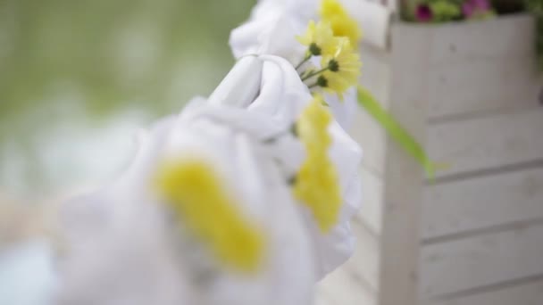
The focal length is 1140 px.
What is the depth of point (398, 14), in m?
0.916
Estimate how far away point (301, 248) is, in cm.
50.2
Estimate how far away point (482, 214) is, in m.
0.995
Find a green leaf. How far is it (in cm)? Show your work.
Location: (396, 131)
Opposite edges: (358, 86), (434, 175)
Apparent size = sqrt((434 - 358)**2 + (175 - 86)**2) = 117 px
Real size ~ 9.5 cm
Distance = focal length * real size / apparent size = 1140 * 9.5 / 117 = 92.6 cm
